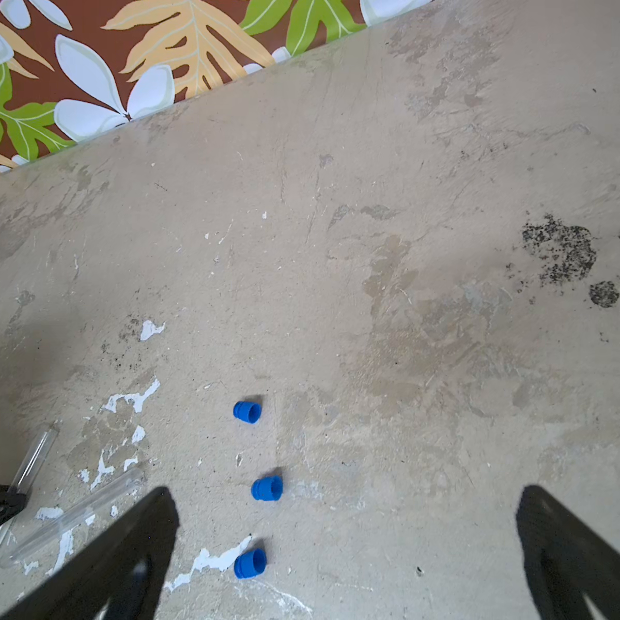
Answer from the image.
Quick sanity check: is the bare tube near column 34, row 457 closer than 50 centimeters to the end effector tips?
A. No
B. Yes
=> B
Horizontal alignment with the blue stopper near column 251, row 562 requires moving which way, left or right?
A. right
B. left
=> B
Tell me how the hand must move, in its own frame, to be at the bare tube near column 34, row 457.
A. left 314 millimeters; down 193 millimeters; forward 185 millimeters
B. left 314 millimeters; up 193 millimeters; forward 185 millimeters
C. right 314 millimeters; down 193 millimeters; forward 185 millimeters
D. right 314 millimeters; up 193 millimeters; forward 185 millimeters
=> A
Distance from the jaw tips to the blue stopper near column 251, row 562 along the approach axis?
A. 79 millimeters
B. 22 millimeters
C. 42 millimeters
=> A
